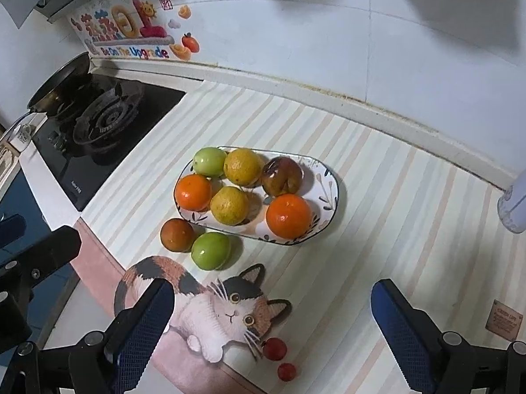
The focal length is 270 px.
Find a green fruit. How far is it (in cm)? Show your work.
Pixel: (210, 249)
Endpoints: (191, 251), (229, 251)
Size in pixels = 229 - 191 = 38 px
Physical size ≈ 5.6 cm
Distance = focal length · physical size / size in pixels = 270 · 5.6 / 38 = 39.8 cm
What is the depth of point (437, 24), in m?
0.26
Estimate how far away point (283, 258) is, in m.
0.40
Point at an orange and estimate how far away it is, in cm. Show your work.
Pixel: (289, 215)
Endpoints: (268, 206), (308, 226)
Size in pixels = √((308 - 268)² + (226 - 206)²) = 45 px
Physical size ≈ 6.2 cm
Distance = focal length · physical size / size in pixels = 270 · 6.2 / 45 = 37.2 cm
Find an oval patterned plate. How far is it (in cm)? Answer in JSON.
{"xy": [321, 191], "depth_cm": 43.0}
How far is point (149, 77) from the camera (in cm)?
75.2
